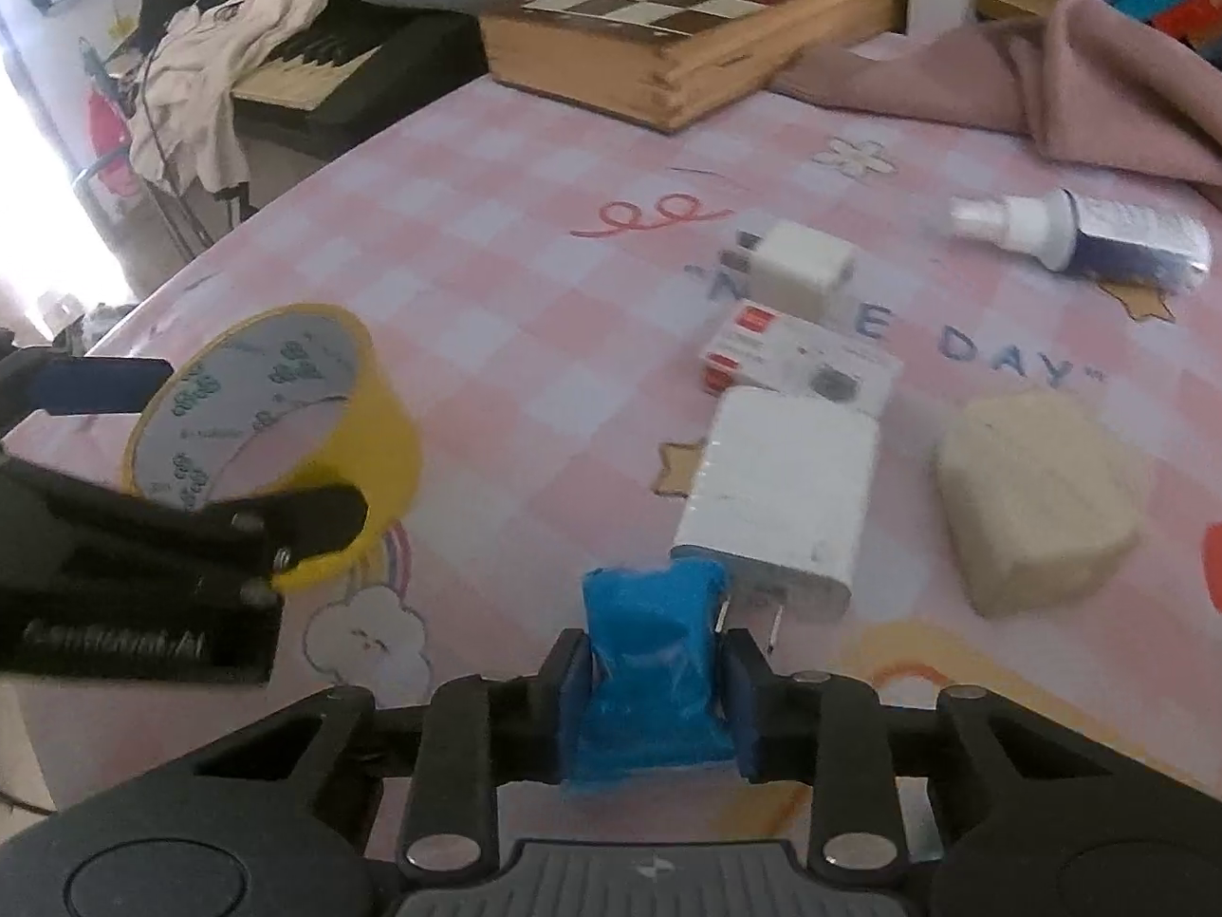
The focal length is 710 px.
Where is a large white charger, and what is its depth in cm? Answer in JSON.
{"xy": [784, 496], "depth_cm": 16.8}
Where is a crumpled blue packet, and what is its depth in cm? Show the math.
Position in the image: (651, 672)
Endpoints: (638, 569), (648, 773)
Size in the image = √((648 - 638)² + (773 - 569)²) = 204 px
Real size ≈ 3.9 cm
Distance = focal length · real size / size in the image = 710 · 3.9 / 204 = 13.6 cm
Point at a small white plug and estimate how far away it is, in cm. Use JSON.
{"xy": [803, 264], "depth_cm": 21.3}
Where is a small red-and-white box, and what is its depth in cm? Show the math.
Position in the image: (798, 364)
Endpoints: (708, 341), (898, 375)
Size in the image = √((898 - 708)² + (375 - 341)²) = 193 px
Real size ≈ 5.7 cm
Distance = focal length · real size / size in the image = 710 · 5.7 / 193 = 21.0 cm
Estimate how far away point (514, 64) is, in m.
0.345
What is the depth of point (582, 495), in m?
0.201
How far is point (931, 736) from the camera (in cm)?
8.1
